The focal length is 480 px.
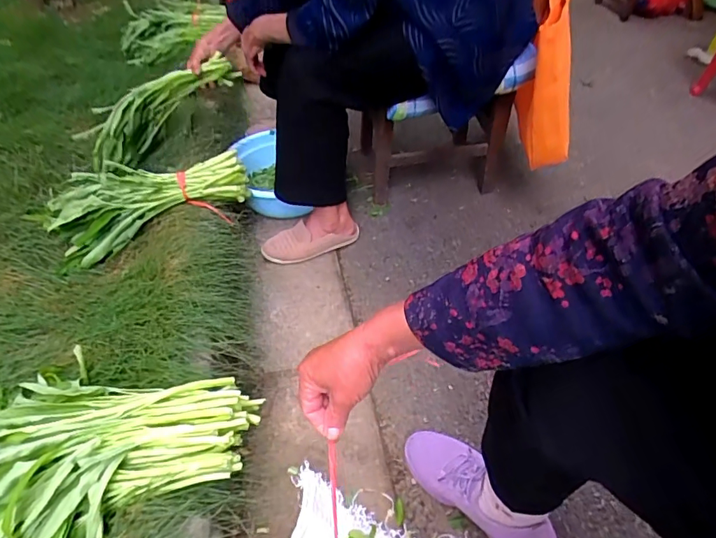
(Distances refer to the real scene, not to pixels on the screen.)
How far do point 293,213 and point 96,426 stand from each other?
2.223 ft

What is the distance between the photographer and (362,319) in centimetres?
100.5

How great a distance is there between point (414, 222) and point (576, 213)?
0.86m

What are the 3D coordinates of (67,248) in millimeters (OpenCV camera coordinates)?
(-636, -44, 1045)

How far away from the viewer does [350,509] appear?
72.2 centimetres

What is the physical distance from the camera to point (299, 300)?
1039mm

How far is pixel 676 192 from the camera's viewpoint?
292 mm

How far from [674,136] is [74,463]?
5.644 feet

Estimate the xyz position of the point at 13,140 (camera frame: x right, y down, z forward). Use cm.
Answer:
(-94.5, -35.2, 130.6)

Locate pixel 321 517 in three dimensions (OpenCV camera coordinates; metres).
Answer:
(-0.052, 0.352, 0.676)

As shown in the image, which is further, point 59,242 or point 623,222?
point 59,242

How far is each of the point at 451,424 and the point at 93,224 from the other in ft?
2.77

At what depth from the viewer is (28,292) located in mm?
944

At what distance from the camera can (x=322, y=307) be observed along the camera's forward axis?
1018mm

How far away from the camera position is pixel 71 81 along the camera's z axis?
1.57 metres

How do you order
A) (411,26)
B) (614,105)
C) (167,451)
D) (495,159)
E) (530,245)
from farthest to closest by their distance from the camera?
1. (614,105)
2. (495,159)
3. (411,26)
4. (167,451)
5. (530,245)

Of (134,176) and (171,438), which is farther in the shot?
(134,176)

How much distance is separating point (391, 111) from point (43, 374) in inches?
30.97

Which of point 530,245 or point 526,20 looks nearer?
point 530,245

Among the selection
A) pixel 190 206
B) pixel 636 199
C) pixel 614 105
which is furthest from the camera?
pixel 614 105

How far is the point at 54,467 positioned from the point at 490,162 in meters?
1.03

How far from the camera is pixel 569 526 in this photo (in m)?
0.70

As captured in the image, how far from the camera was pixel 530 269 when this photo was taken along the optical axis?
0.35 m
